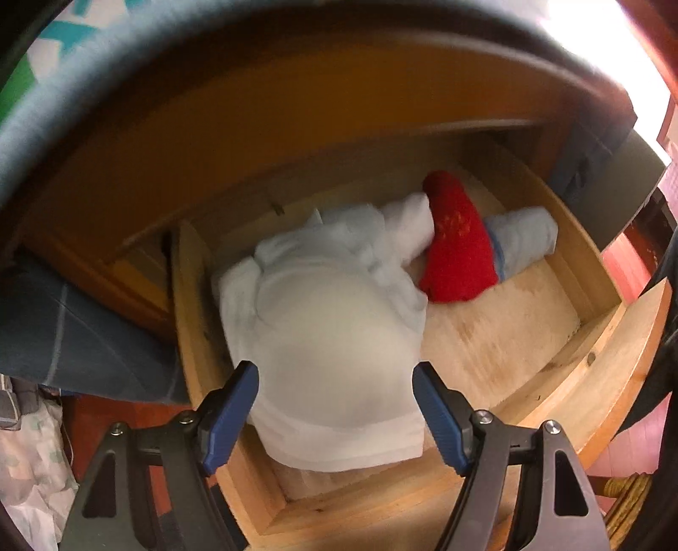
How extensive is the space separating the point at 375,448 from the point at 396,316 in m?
0.09

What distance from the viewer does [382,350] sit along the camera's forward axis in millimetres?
156

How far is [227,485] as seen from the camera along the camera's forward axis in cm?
11.9

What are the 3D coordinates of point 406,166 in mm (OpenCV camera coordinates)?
(89, -159, 295)

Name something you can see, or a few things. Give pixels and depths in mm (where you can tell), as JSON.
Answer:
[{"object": "pale blue roll", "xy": [526, 241], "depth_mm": 203}, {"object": "white bra", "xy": [334, 352], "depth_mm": 153}, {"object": "open wooden drawer", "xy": [601, 271]}, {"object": "red garment", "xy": [458, 246], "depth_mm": 205}]

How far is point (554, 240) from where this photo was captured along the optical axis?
7.77 inches

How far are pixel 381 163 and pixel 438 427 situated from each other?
285 mm

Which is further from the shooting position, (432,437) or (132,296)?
(432,437)

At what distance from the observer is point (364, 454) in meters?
0.14

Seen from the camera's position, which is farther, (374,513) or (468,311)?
(468,311)

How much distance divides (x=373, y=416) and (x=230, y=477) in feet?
0.32

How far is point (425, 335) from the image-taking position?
0.730 feet

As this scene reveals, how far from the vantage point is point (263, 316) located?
0.557 feet

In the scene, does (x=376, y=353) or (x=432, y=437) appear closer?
(x=376, y=353)

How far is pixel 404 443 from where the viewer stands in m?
0.14

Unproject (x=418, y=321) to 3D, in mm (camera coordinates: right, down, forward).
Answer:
(65, 22, 197)

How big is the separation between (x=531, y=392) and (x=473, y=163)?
10.88 inches

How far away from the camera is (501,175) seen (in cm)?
24.0
